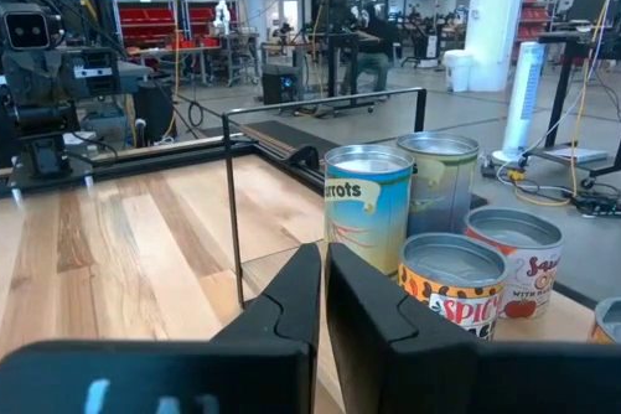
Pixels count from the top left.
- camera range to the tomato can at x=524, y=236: 277 millimeters.
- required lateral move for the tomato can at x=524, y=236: Right.
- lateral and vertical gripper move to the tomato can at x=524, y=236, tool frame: 157 millimeters to the right / 69 millimeters down.
